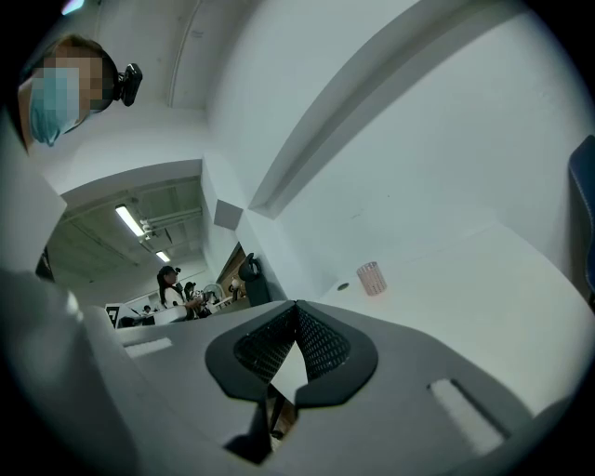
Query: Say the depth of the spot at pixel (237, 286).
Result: 227.3 cm
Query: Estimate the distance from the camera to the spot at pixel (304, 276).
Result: 101.7 cm
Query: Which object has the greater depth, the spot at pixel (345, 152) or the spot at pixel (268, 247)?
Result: the spot at pixel (268, 247)
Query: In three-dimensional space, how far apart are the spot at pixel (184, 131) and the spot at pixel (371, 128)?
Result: 169.4 cm
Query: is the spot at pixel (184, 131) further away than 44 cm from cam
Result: yes
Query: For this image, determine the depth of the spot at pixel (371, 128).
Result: 44.3 cm
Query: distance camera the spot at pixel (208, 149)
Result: 110.9 cm
